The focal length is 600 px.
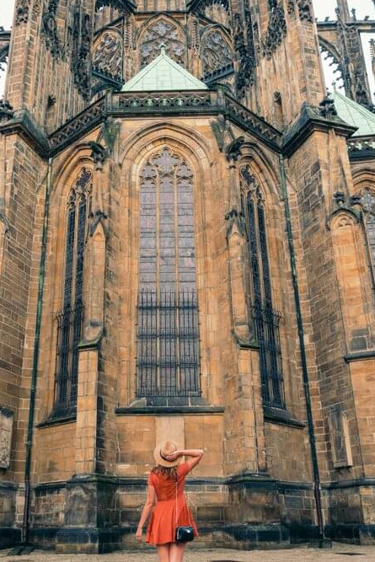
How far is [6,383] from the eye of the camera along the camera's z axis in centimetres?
1527

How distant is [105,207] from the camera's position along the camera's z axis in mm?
15474

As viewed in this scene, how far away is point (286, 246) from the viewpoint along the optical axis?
17.9 metres

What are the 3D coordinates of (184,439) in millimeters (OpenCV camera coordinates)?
(-89, 3706, 14414)

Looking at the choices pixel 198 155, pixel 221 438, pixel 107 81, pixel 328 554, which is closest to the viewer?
pixel 328 554

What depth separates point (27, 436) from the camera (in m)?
15.4

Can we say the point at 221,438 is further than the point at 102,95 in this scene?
No

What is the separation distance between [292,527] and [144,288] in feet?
22.0

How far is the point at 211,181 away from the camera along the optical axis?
16823mm

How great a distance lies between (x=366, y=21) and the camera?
106 feet

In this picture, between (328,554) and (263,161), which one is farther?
(263,161)

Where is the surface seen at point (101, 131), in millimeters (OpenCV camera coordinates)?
(-2486, -4341, 16925)

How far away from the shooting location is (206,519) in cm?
1371

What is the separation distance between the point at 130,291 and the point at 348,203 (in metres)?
6.51

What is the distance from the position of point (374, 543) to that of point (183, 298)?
276 inches

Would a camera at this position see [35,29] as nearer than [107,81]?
Yes

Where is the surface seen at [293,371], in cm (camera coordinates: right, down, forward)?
(286, 244, 1656)

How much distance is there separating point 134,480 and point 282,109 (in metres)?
12.8

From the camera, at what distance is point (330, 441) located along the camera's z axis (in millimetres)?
15504

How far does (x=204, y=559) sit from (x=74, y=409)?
537cm

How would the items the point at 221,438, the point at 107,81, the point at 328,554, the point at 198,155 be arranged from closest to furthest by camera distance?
the point at 328,554, the point at 221,438, the point at 198,155, the point at 107,81

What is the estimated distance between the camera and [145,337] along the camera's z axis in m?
15.4

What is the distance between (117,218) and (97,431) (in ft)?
18.6
